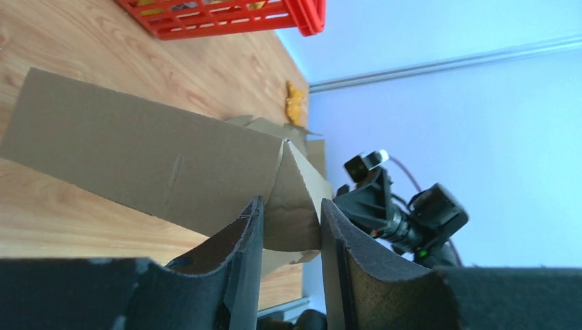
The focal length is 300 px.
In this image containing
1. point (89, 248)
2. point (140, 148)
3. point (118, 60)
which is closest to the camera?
point (140, 148)

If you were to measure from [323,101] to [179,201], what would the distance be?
98.6 centimetres

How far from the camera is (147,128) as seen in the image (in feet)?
0.543

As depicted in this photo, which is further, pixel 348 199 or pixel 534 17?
pixel 534 17

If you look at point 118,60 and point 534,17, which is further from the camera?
point 534,17

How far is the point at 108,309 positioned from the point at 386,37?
963mm

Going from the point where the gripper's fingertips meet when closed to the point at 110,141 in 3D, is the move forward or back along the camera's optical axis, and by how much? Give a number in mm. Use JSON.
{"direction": "forward", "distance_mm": 19}

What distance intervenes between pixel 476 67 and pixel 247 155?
102.1cm

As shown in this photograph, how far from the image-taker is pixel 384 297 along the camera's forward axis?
48mm

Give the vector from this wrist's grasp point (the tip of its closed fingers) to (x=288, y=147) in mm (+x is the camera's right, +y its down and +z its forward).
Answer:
(-2, -28, 1)

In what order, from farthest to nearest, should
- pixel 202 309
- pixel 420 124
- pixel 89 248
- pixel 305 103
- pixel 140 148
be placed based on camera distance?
pixel 305 103, pixel 420 124, pixel 89 248, pixel 140 148, pixel 202 309

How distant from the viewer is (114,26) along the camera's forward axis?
365 millimetres

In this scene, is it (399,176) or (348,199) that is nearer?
(348,199)

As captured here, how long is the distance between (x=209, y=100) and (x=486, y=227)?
0.779 metres

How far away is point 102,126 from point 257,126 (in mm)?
453

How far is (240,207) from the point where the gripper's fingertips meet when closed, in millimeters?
27

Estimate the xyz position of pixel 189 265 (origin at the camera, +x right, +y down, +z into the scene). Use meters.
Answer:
(-0.025, 0.022, 0.068)

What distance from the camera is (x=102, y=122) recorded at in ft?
0.562

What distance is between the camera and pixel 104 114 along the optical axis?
172 mm

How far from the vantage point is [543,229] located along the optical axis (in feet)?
2.476

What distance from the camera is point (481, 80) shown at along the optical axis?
0.909 metres

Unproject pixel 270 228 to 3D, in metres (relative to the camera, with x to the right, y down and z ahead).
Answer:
(-0.013, 0.030, 0.146)

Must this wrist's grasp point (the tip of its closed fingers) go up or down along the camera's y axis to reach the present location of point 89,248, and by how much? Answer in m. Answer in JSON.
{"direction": "down", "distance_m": 0.070}

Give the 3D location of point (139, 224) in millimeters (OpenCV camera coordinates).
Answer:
(-201, 73, 379)

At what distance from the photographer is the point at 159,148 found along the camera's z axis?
163mm

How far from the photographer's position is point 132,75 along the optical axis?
15.12 inches

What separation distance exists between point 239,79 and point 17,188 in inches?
17.24
